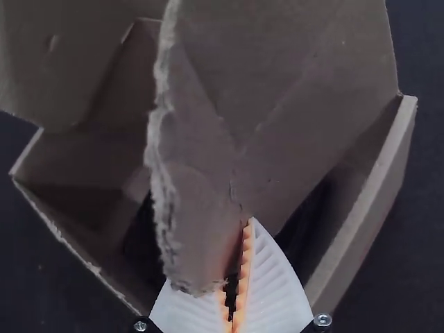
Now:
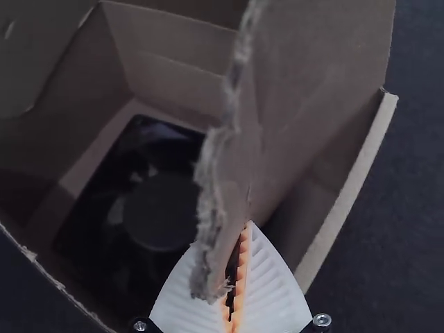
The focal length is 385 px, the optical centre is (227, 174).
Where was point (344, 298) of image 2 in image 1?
[391, 278]
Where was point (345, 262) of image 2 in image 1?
[392, 244]
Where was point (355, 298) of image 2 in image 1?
[401, 277]
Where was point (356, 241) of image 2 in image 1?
[402, 223]
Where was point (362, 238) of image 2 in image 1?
[407, 220]
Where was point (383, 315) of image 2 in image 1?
[427, 292]
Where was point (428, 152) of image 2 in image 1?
out of view
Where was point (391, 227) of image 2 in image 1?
[433, 207]
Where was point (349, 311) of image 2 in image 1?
[396, 290]
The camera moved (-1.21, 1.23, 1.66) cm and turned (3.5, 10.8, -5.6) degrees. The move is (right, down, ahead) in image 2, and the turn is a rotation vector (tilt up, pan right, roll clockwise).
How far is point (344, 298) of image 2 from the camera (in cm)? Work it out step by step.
Match in image 1: (391, 278)
Lens distortion: too large to triangulate
Depth ≈ 18.3 cm
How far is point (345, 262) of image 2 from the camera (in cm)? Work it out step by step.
Match in image 1: (392, 244)
Lens distortion: too large to triangulate
Depth ≈ 19.4 cm
